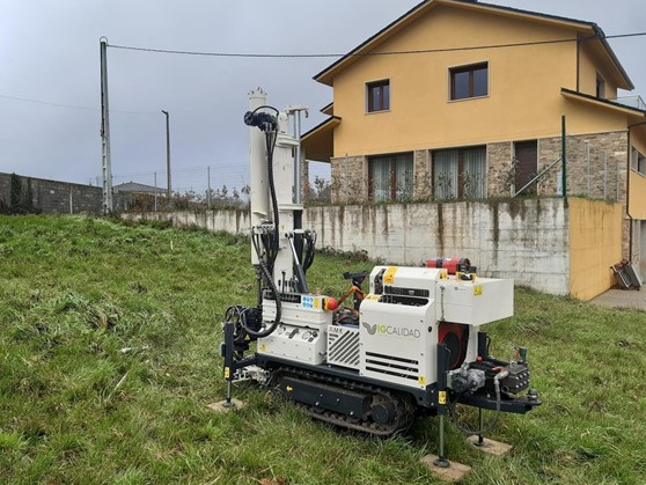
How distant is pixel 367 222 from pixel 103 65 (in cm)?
924

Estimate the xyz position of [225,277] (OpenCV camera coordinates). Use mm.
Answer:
(-1877, 667, 10330)

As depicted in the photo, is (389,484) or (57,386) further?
(57,386)

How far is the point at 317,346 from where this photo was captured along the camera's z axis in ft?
15.0

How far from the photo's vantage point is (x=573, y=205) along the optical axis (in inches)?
468

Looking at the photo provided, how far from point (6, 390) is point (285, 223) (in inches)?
107

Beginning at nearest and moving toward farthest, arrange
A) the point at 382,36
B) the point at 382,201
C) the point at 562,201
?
1. the point at 562,201
2. the point at 382,201
3. the point at 382,36

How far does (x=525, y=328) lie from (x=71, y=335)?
639cm

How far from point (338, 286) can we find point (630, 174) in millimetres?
11169

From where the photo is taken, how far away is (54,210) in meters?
20.5

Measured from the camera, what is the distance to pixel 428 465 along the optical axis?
12.7 ft

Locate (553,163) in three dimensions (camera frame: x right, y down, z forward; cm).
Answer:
(584, -199, 1394)

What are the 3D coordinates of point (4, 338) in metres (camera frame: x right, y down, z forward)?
(-3.19, 0.96, 5.32)

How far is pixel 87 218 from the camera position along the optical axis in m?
14.0

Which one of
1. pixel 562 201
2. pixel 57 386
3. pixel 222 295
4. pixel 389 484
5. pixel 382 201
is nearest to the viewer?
pixel 389 484

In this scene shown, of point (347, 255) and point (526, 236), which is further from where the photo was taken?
point (347, 255)

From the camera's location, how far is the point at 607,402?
5.49m

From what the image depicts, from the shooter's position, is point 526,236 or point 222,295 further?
point 526,236

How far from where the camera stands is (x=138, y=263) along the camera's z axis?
10.2m

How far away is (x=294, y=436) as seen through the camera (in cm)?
413

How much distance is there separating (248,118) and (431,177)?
1248 centimetres

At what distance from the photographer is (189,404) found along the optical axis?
4.62 meters

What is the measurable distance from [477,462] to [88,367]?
138 inches
